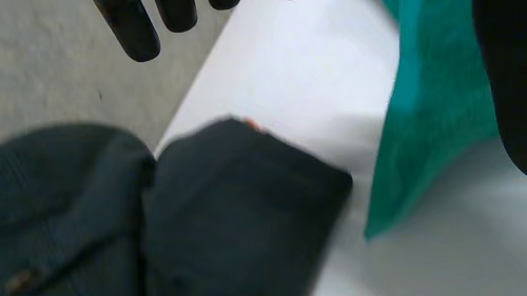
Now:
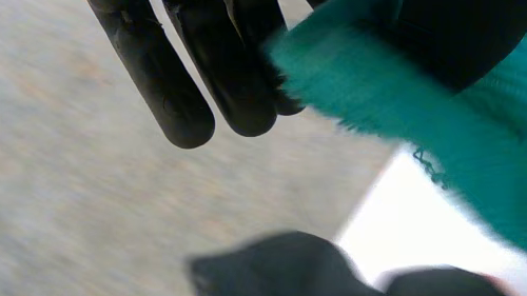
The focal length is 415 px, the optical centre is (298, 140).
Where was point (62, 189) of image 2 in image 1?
out of view
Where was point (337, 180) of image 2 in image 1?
[163, 87]
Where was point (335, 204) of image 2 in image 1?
[165, 112]
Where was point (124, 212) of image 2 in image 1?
out of view
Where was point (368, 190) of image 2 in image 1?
[195, 92]
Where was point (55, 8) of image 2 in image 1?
out of view
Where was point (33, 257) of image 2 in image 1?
out of view
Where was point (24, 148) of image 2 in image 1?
out of view
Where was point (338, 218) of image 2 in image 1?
[170, 125]
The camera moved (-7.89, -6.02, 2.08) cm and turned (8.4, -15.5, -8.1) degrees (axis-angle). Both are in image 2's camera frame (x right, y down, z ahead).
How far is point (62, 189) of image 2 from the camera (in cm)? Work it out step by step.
In image 1: out of view, so can't triangulate
Estimated depth ≈ 50.7 cm
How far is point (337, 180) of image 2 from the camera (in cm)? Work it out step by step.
In image 1: (163, 87)
Lens distortion: small
Corrected for the turn = (163, 87) rotated by (-8.4, 15.5, 8.1) degrees = (284, 140)
Shift in x = 284 - 337 = -53 px
Pixels from centre = 284 - 298 = -14 px
Depth = (focal length × move right - pixels from centre × move ahead) / shift = (415 × (-7.89) - (-14) × 2.08) / (-53) = (-3274.35 - (-29.12)) / (-53) = -3245.23 / (-53) = 61.2 cm
